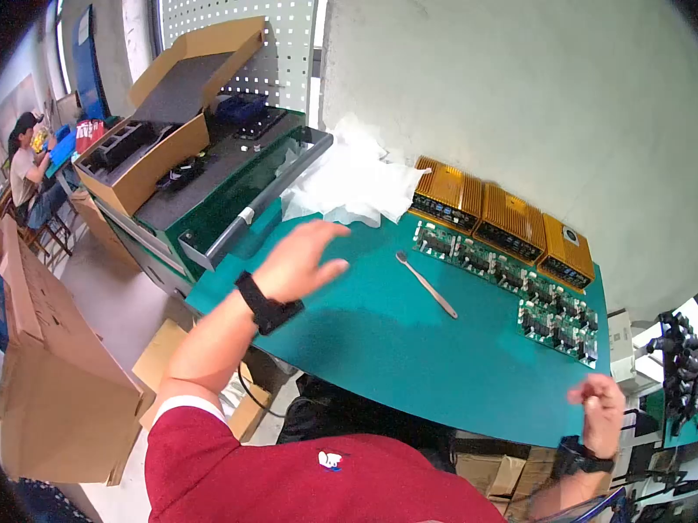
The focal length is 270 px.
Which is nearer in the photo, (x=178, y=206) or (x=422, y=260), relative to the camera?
(x=178, y=206)

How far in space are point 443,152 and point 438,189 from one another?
5.97 inches

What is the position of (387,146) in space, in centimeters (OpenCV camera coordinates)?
(10.5, -32.4, 69.8)

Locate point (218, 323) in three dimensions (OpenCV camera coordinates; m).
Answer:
(-0.154, 0.071, 0.283)

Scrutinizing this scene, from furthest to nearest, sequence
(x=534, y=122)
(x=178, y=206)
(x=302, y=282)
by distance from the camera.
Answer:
(x=534, y=122) > (x=178, y=206) > (x=302, y=282)

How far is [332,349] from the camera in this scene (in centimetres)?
42.5

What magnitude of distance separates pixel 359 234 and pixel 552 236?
1.625ft

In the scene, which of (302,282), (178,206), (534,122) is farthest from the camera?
(534,122)

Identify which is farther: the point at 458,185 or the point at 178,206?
the point at 458,185

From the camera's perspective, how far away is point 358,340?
43.7cm

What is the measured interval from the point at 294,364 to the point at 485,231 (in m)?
0.491

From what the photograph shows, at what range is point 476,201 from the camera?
574mm

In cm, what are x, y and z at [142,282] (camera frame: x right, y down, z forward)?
(-134.8, 12.2, 136.7)

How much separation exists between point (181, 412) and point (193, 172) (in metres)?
0.445

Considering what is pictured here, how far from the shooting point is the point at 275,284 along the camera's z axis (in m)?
0.294

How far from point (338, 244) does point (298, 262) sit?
0.244m

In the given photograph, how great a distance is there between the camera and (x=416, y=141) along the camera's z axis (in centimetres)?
66.0

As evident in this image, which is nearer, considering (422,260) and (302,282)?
(302,282)

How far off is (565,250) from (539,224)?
0.099 m

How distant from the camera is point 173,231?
405 mm

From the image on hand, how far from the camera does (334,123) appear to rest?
2.285 ft

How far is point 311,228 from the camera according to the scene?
1.104 ft

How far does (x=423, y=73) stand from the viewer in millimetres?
497
